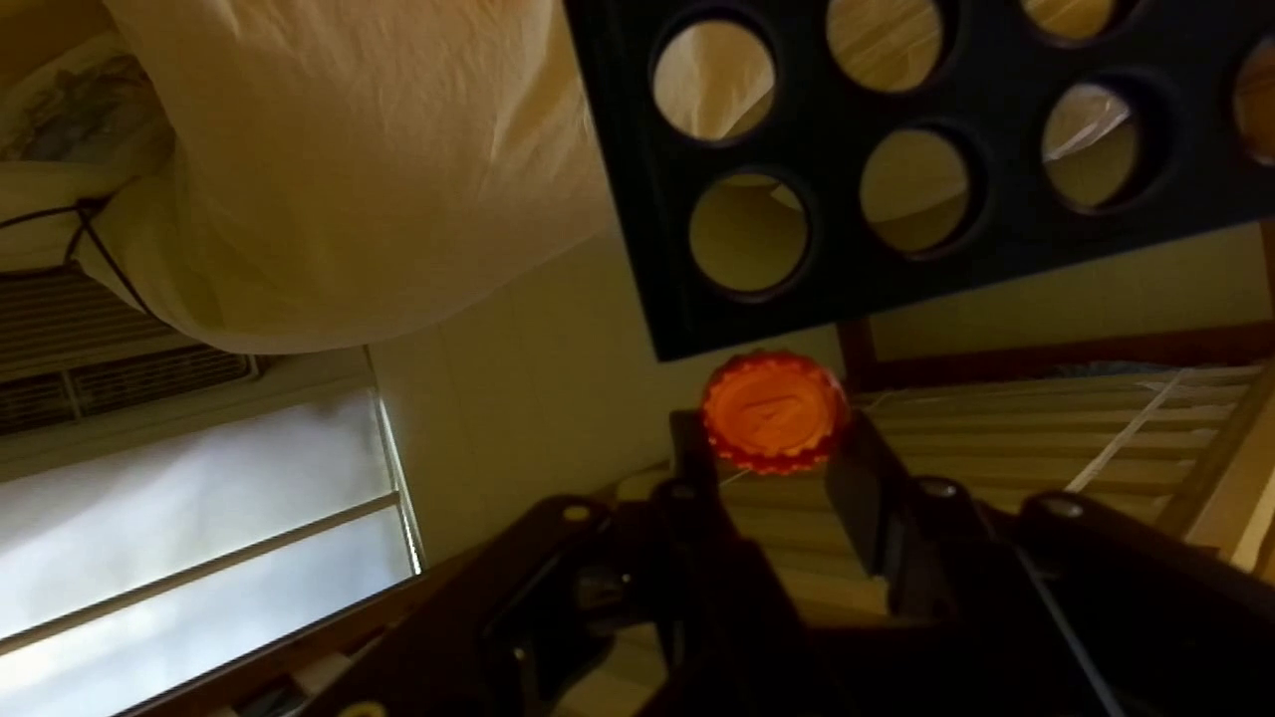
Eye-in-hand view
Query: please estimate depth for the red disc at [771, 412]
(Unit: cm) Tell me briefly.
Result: The camera sees the red disc at [771, 412] at a depth of 15.8 cm.
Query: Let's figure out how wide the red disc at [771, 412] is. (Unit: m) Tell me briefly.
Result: The red disc at [771, 412] measures 0.032 m across.
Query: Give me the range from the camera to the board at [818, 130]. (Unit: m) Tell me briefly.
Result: The board at [818, 130] is at a depth of 0.142 m.
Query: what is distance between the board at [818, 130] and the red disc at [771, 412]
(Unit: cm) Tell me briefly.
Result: The Euclidean distance from the board at [818, 130] to the red disc at [771, 412] measures 5.8 cm.
